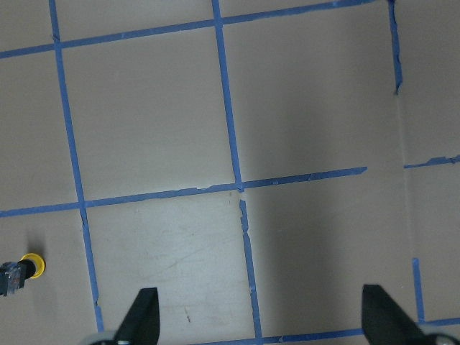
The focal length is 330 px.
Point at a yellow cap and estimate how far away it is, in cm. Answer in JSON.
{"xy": [32, 256], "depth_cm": 51.2}
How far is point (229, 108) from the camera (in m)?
0.487
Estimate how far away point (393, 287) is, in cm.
49.5
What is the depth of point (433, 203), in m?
0.483
